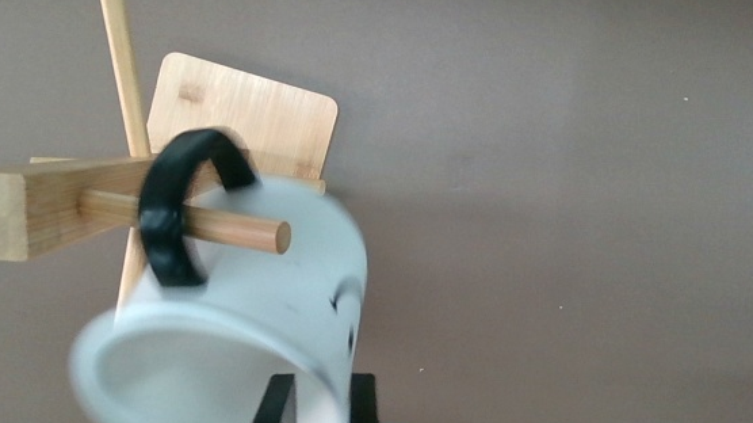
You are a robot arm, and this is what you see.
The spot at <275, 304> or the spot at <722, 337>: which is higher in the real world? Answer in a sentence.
It's the spot at <275, 304>.
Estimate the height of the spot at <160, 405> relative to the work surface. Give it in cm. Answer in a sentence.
It's 31.3 centimeters up.
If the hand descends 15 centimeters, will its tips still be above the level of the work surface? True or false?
true
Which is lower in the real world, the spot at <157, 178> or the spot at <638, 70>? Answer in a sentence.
It's the spot at <638, 70>.
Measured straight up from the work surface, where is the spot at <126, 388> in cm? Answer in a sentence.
Its height is 31.8 centimeters.
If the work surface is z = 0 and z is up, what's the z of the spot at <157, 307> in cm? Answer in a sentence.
It's 33.6 centimeters up.
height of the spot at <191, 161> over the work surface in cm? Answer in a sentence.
It's 32.7 centimeters up.
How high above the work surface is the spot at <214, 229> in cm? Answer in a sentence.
It's 32.7 centimeters up.
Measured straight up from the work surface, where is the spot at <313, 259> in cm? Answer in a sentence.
Its height is 29.3 centimeters.
